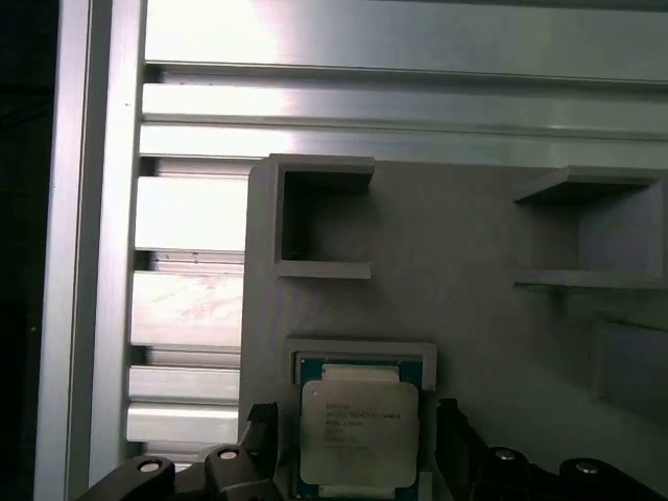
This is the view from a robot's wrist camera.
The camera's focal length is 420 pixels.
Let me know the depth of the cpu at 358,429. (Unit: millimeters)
I'd say 150 millimeters.
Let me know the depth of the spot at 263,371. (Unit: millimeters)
I'd say 165 millimeters.
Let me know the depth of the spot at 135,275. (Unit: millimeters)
I'd say 174 millimeters.
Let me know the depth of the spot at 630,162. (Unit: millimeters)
I'd say 175 millimeters.
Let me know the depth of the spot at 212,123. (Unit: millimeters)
I'd say 176 millimeters.
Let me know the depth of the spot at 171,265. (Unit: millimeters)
I'd say 177 millimeters.
